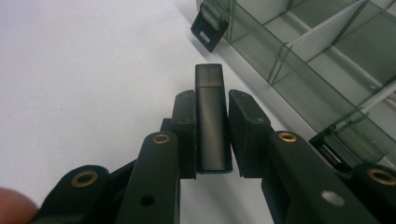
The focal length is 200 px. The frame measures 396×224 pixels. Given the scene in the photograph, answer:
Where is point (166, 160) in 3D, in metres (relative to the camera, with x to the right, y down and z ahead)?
(-0.010, 0.015, 0.063)

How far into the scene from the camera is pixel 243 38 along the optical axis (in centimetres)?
13.6

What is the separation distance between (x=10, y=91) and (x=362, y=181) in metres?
0.23

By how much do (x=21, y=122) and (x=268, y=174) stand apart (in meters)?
0.17

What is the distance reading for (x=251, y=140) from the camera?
78 millimetres

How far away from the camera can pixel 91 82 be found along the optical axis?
0.16 metres

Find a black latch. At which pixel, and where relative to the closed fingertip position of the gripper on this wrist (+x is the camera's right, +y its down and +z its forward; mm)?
[207,28], offset (-1, -69, 39)

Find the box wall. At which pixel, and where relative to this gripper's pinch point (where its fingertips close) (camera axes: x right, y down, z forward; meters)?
[299,81], offset (0.047, -0.023, 0.000)

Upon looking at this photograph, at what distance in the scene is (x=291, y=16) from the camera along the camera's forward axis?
0.559 ft

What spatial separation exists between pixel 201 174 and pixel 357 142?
0.274ft

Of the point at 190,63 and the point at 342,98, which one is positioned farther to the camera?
the point at 190,63

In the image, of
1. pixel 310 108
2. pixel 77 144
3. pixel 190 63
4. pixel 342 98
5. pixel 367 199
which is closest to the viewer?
pixel 367 199

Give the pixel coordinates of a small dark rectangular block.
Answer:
(213, 126)

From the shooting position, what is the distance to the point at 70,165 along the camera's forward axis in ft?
0.44

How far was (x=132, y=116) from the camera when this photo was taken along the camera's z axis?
0.476 ft

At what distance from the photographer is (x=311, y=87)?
10.6 cm

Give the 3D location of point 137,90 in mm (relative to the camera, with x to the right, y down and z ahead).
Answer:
(-45, -16, 154)

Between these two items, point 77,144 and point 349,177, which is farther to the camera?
point 77,144

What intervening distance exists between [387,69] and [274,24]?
8.4cm

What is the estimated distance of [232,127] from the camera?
0.314 feet
